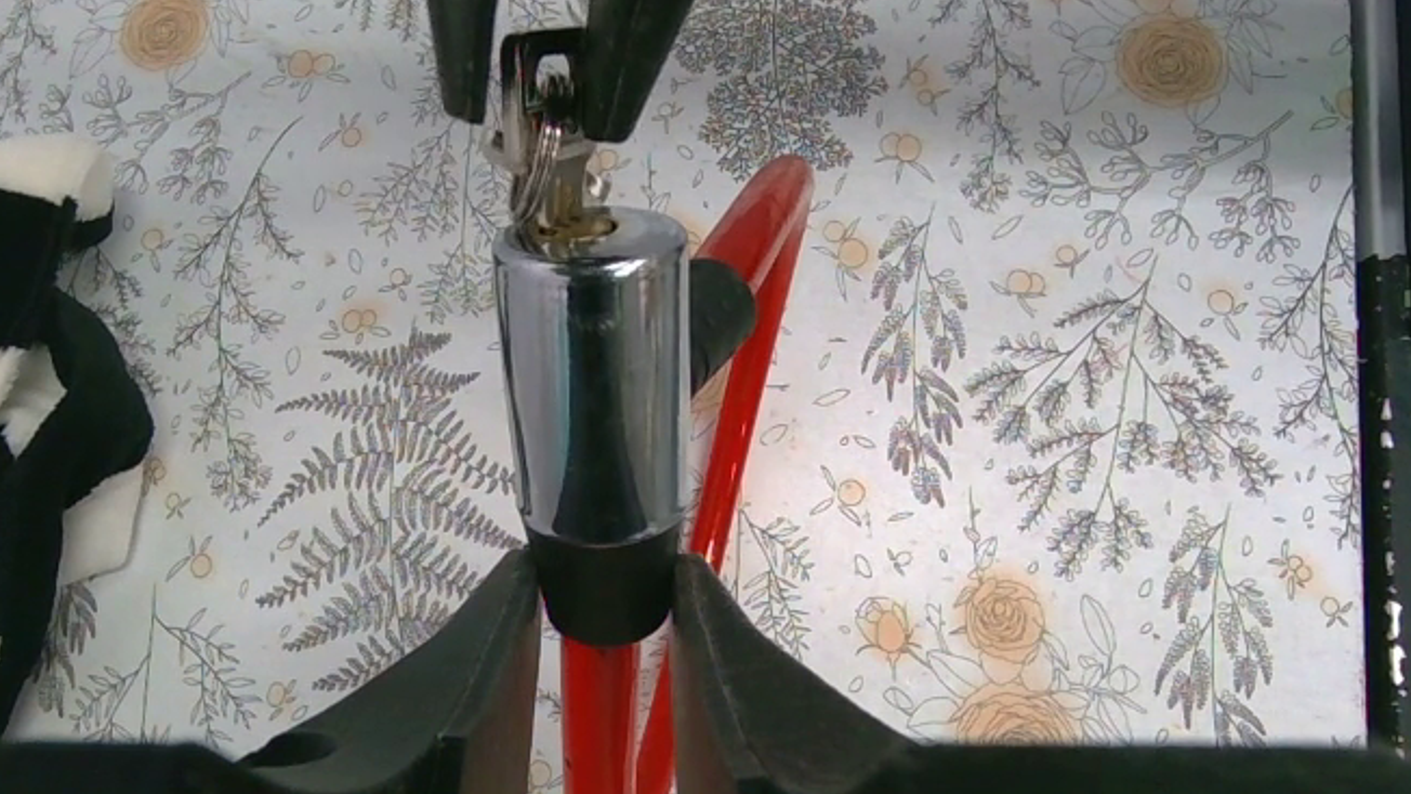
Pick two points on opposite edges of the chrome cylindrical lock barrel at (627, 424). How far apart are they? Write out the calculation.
Actual span: about 2.3 cm
Edge pixels: (513, 433), (690, 420)
Span in the image = sqrt((690 - 513)^2 + (433 - 420)^2) = 177 px
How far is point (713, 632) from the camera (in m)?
0.106
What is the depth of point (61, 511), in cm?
30.7
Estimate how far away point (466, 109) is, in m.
0.103
